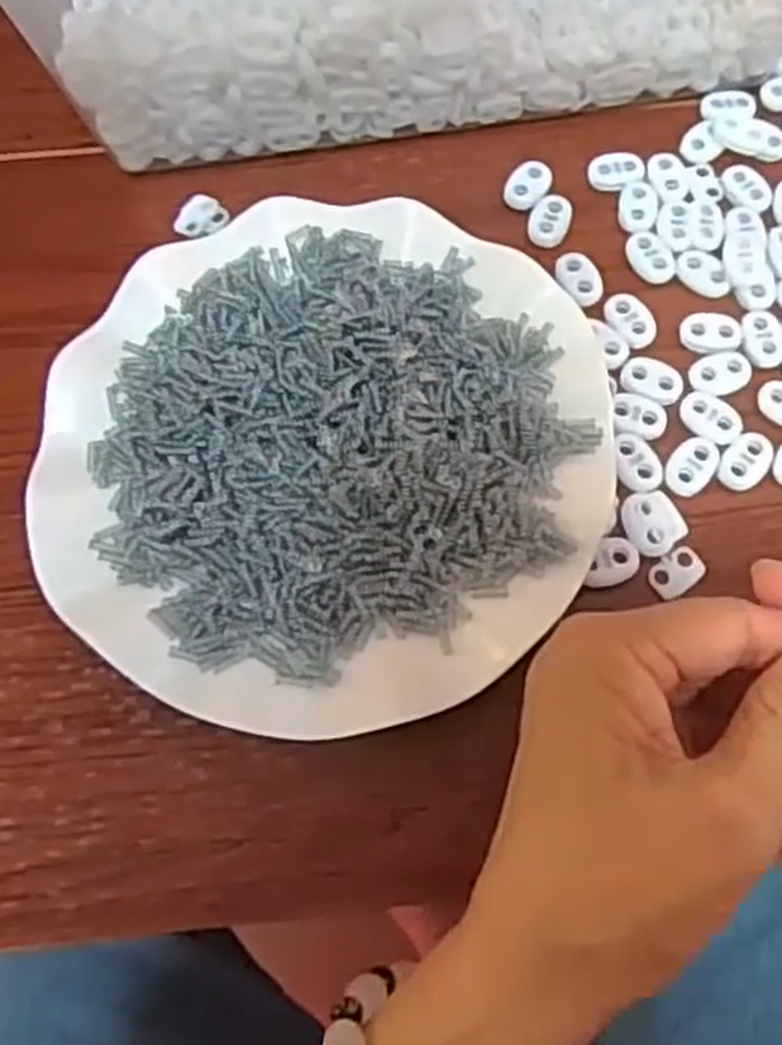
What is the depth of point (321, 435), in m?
0.318
